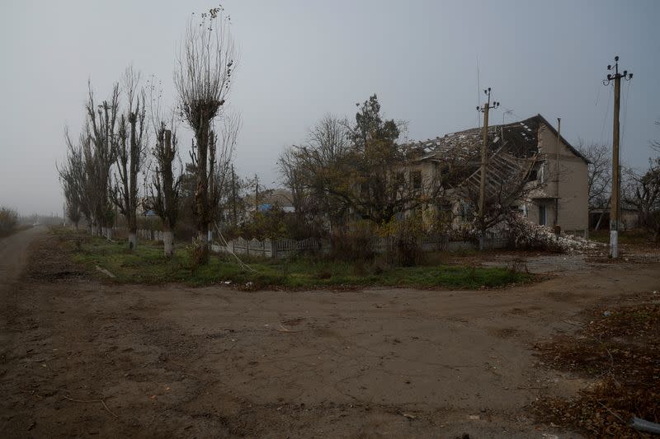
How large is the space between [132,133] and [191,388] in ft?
70.6

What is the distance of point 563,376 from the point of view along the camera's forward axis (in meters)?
5.18

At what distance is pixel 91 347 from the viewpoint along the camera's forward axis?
21.1ft

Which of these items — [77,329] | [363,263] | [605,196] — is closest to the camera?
[77,329]

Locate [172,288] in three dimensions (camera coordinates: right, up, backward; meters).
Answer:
(-4.46, -1.96, -11.82)

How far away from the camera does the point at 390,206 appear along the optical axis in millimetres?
21156

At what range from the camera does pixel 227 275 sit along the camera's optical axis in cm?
1282

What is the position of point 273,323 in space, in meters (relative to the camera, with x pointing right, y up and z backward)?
(-1.07, -1.98, -7.96)

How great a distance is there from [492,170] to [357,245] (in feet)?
45.2

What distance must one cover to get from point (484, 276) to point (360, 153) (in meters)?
11.1

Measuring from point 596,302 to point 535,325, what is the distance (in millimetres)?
2615

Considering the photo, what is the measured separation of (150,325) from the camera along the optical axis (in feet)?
25.6

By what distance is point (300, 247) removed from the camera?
17422 mm

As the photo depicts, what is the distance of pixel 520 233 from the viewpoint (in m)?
22.0

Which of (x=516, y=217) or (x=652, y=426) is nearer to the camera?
(x=652, y=426)

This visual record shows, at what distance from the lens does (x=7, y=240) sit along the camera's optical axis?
3275cm

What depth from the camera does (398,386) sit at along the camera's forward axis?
4.97 meters

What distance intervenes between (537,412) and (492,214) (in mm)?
19337

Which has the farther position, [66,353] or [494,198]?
[494,198]

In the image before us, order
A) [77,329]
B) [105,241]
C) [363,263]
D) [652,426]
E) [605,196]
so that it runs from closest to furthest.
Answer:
[652,426] < [77,329] < [363,263] < [105,241] < [605,196]

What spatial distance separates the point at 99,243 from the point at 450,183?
77.8ft

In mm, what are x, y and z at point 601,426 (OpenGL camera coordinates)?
(2488, -1895, -3834)

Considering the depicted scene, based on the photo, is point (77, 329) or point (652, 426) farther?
point (77, 329)
